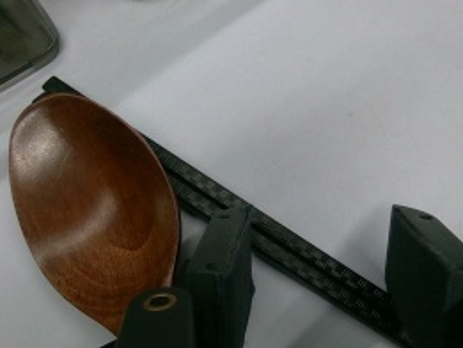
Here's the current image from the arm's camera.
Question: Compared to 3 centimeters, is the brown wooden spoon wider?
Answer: Yes

